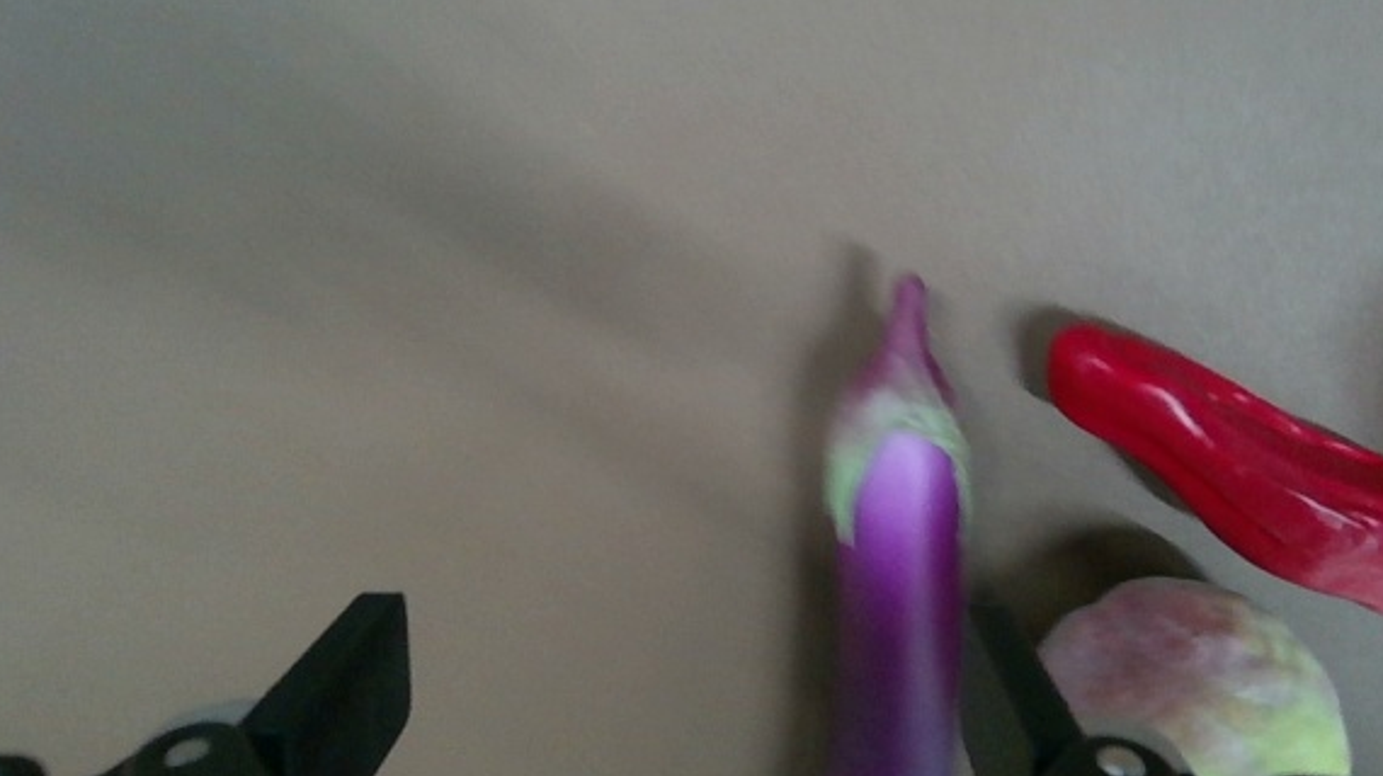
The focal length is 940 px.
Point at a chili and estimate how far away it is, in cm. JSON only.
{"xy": [1272, 486], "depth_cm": 23.9}
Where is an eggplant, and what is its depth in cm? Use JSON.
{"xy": [896, 677], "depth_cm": 26.1}
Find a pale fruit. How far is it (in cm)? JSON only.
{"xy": [1190, 677], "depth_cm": 23.7}
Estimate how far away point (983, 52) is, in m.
0.252
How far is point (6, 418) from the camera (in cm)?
29.3
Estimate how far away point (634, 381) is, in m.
0.280
